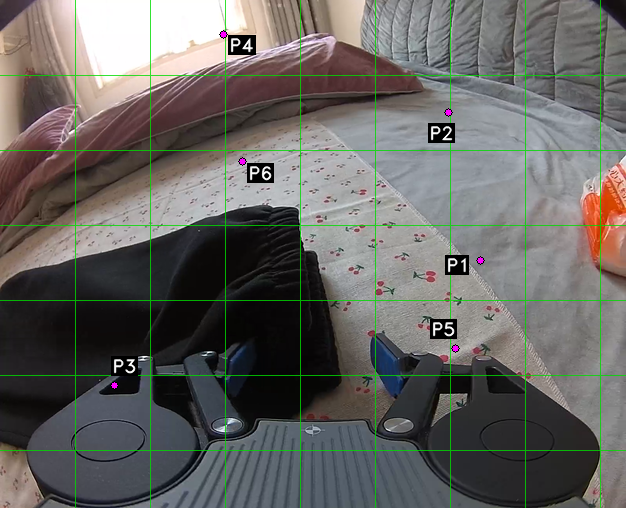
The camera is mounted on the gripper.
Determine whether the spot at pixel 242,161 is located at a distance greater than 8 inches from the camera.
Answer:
Yes
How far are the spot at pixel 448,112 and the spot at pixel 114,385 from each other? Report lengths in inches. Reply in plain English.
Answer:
It's about 27.1 inches.
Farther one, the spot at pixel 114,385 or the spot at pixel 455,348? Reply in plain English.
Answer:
The spot at pixel 455,348 lies farther out.
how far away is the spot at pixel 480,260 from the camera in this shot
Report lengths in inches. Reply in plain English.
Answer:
Roughly 8.5 inches.
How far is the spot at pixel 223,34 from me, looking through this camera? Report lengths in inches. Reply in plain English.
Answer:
Roughly 70.8 inches from the viewpoint.
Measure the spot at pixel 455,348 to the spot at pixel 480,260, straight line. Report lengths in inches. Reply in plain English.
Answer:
That's roughly 3.6 inches.
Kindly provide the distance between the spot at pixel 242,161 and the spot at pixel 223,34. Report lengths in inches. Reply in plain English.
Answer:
About 91.6 inches, straight-line.
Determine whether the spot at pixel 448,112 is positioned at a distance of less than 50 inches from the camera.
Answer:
Yes
